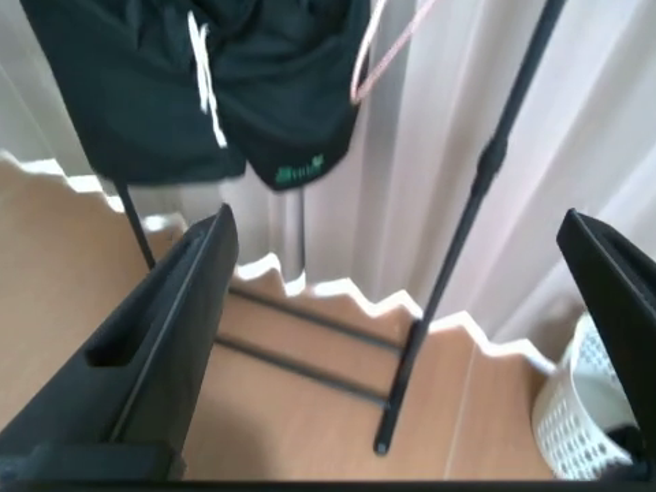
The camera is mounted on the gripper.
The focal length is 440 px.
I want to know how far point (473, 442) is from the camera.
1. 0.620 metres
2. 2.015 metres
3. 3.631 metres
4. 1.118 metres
4
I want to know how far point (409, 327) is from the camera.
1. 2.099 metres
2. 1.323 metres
2
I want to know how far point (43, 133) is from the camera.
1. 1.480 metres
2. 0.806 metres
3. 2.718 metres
1
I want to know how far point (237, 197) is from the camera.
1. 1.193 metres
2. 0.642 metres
1
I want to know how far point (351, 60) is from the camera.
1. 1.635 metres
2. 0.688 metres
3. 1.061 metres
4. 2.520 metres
2
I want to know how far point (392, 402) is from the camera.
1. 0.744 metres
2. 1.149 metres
2
